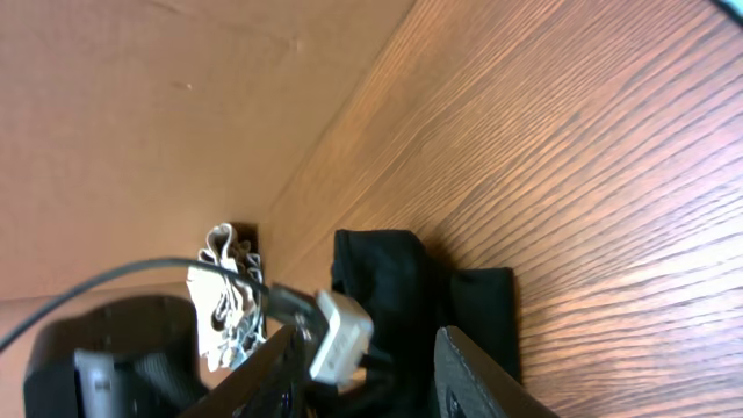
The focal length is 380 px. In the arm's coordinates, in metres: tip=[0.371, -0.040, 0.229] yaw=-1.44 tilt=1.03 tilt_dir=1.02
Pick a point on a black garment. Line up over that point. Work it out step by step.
Black garment: pixel (419, 297)
Going straight down, the gripper lands at: (667, 294)
Error right in the picture ≈ -0.166 m
Error up in the picture ≈ -0.011 m
Picture right, in the arm's axes = (cos(yaw), sin(yaw)) = (cos(-1.44), sin(-1.44)) = (0.130, -0.991)
Picture up, in the arm's axes = (-sin(yaw), cos(yaw)) = (0.991, 0.130)
Move = error right × picture right + error up × picture up = -0.166 × (0.130, -0.991) + (-0.011) × (0.991, 0.130) = (-0.032, 0.163) m
New position = tip + move = (0.371, -0.040) + (-0.032, 0.163) = (0.339, 0.123) m
Length of the move = √((-0.032)² + 0.163²) = 0.166 m
Lined up already (within 0.02 m)? 0.166 ≥ 0.02, so no
